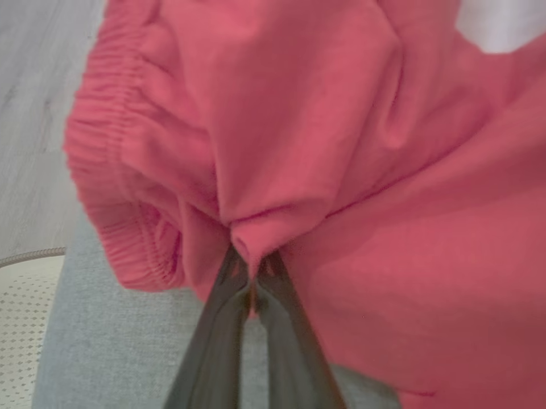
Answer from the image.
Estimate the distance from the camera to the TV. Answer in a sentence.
I don't see any TV in this image.
As seen in the photo, which lies farther from the camera: the point at (129,314) or the point at (4,278)? Answer in a sentence.
It would be the point at (4,278).
Camera distance of the point at (23,373)? Tell me briefly.
About 0.408 m from the camera.
